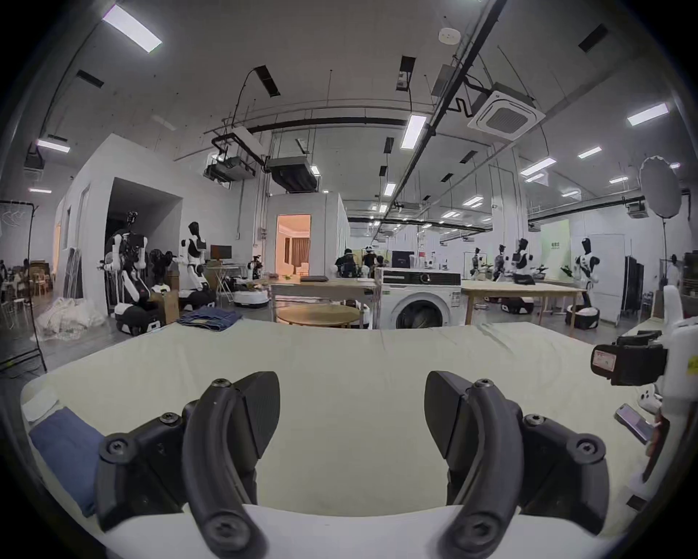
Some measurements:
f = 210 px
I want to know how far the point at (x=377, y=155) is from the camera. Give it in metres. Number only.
7.129
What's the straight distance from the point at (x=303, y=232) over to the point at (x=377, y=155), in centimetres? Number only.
419.9
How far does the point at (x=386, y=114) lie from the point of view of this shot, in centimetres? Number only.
422.1
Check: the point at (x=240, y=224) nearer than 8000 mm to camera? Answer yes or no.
yes
